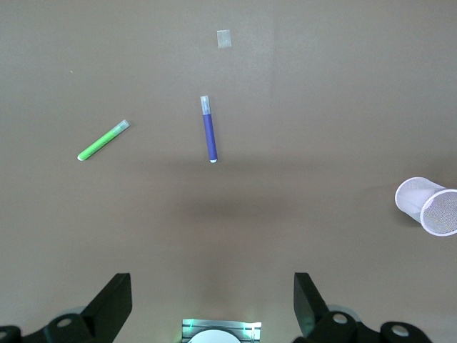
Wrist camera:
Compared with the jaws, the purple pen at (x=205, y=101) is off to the left.
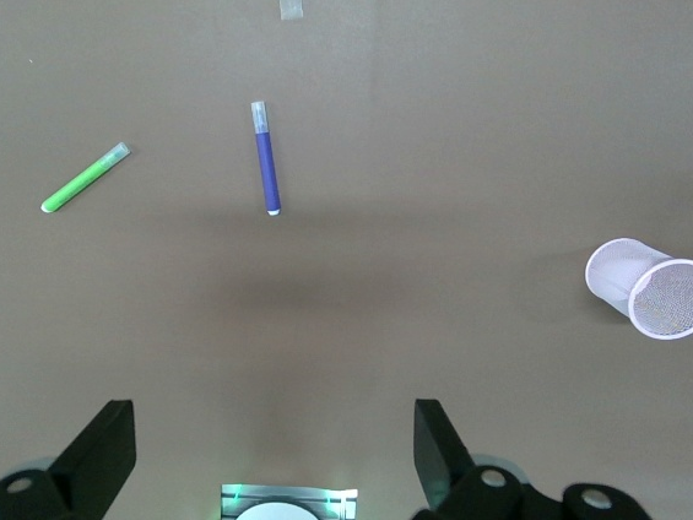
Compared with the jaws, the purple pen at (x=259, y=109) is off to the left.
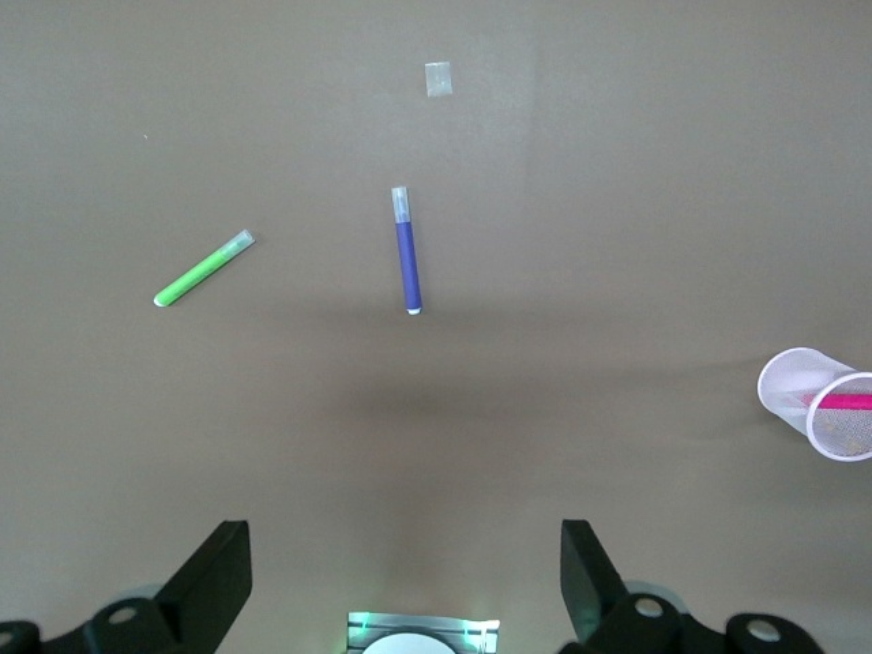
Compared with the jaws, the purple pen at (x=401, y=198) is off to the left.
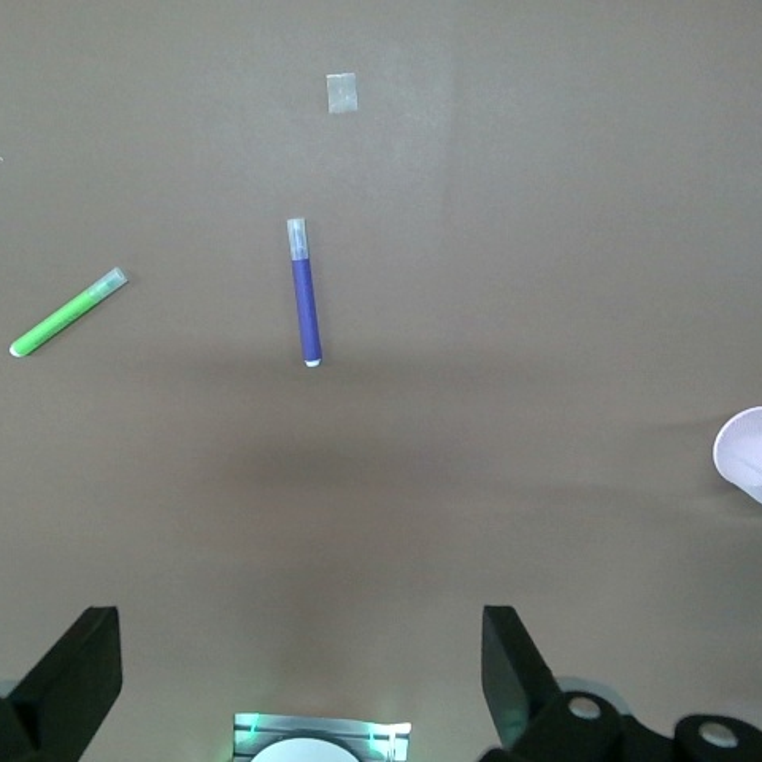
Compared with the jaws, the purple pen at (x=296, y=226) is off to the left.
